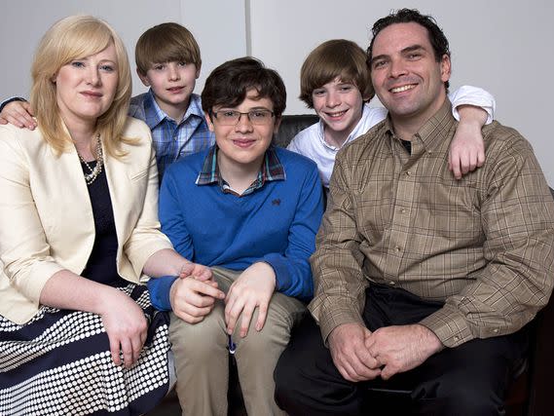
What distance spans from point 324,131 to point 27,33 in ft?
6.82

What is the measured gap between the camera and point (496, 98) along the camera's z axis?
11.5 ft

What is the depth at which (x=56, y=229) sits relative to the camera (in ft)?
5.91

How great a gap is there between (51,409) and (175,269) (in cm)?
49

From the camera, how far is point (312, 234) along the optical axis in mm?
1948

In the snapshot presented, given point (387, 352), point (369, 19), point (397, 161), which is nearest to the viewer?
point (387, 352)

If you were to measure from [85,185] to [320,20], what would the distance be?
202 cm

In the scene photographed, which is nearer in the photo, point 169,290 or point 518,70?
point 169,290

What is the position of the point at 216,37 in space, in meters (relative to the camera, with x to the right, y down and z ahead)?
(-0.31, -0.86, 3.17)

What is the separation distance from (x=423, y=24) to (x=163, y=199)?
97cm

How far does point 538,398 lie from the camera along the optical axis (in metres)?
1.71

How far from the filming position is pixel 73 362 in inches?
62.1

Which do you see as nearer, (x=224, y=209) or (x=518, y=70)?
(x=224, y=209)

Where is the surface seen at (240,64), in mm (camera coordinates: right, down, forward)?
(-109, -432, 1889)

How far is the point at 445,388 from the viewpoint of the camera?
1.50 meters

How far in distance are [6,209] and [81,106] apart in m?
0.36

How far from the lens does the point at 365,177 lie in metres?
1.90

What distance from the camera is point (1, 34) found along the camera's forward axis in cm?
354

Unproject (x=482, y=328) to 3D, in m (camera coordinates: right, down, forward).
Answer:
(0.52, 0.30, 1.59)

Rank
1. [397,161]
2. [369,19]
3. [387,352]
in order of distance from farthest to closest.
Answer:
[369,19], [397,161], [387,352]

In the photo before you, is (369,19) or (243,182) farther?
(369,19)

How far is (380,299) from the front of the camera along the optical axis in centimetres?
185

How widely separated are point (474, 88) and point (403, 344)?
0.83 m
